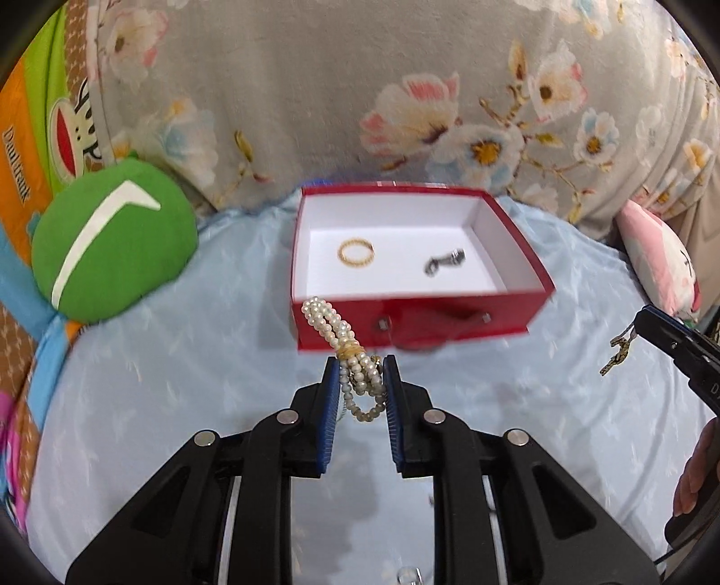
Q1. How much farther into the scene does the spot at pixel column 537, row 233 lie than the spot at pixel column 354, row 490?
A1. Roughly 11.4in.

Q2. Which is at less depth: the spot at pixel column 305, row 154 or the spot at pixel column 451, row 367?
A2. The spot at pixel column 451, row 367, it seems.

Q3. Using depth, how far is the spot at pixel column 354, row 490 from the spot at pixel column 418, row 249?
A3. approx 14.7in

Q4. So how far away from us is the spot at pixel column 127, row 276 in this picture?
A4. Close to 13.4in.

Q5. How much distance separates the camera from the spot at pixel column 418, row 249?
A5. The spot at pixel column 418, row 249 sits about 18.1in away.

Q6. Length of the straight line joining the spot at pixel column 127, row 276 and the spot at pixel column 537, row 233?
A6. It comes to 31.1in.

